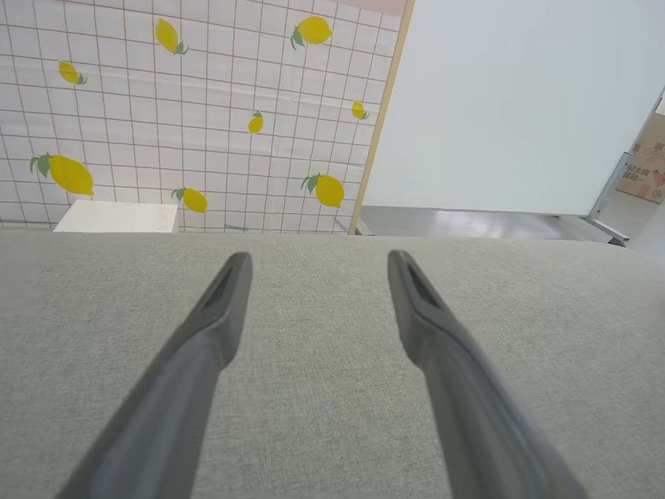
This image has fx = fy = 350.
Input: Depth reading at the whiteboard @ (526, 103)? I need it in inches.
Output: 42.7
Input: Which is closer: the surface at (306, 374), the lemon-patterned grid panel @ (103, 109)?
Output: surface at (306, 374)
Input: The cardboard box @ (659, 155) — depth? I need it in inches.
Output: 76.8
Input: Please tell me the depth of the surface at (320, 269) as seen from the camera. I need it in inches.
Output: 12.5
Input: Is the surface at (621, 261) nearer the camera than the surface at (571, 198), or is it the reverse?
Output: surface at (621, 261)
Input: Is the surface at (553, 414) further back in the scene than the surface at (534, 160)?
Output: No
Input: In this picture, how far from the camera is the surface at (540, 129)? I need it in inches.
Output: 45.6
